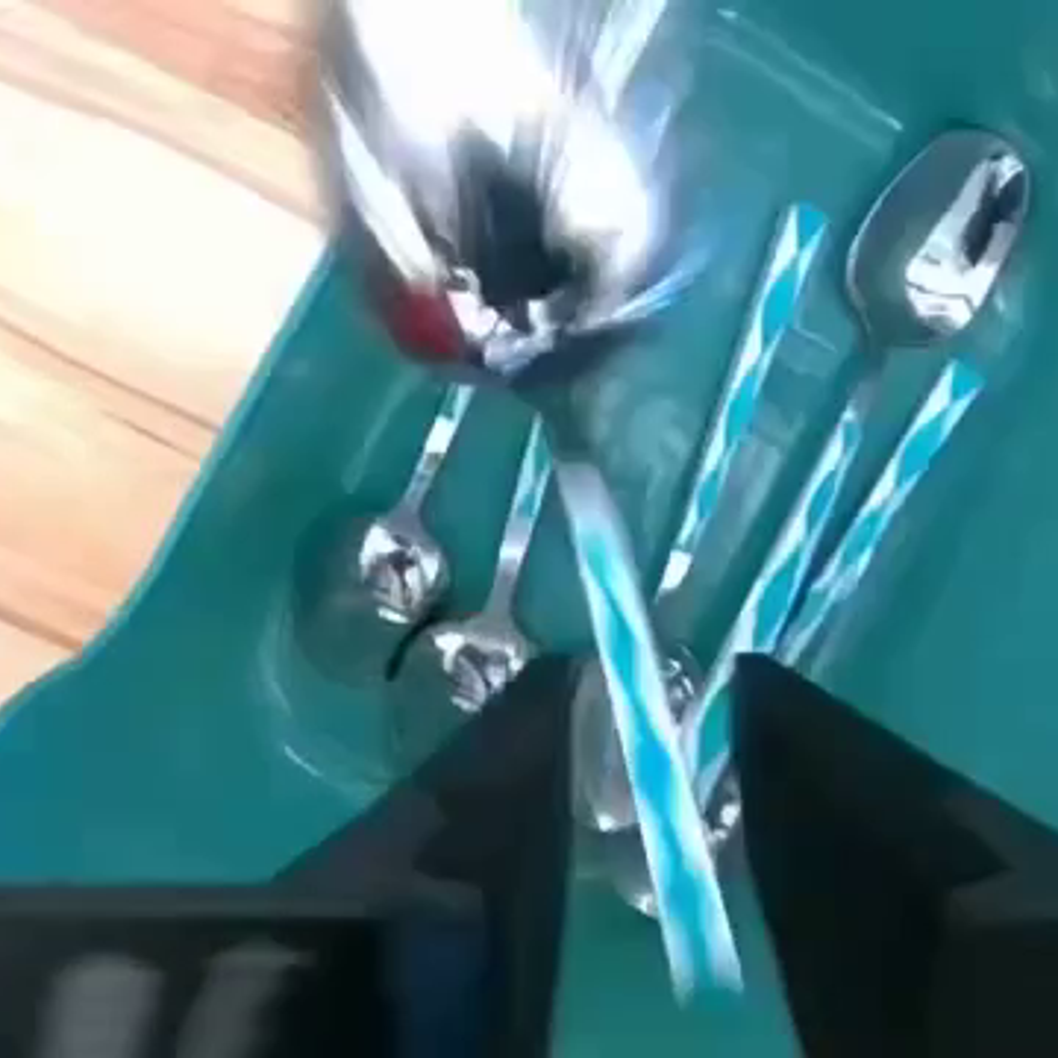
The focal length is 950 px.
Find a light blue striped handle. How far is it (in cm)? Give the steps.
Location: (803, 221)
Opposite edges: (675, 588), (808, 208)
Span in the image = sqrt((808 - 675)^2 + (588 - 208)^2) = 403 px
Actual span ≈ 11.2 cm
Distance = focal length * actual span / span in the image = 950 * 11.2 / 403 = 26.4 cm
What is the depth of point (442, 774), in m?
0.074
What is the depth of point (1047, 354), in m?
0.260
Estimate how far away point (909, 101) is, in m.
0.257
